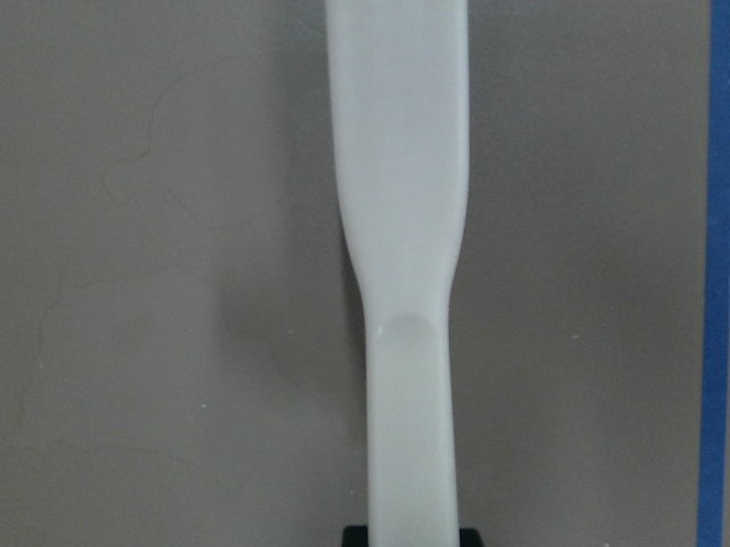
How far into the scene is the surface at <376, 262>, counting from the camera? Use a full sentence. From the viewpoint of this photo, the surface at <376, 262> is 5.2 in away.
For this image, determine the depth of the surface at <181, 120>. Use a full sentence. The photo places the surface at <181, 120> at a depth of 8.5 in.
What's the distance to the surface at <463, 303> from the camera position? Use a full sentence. The range from the camera to the surface at <463, 303> is 8.4 in.
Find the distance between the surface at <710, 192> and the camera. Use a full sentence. The distance between the lens and the surface at <710, 192> is 8.1 in.
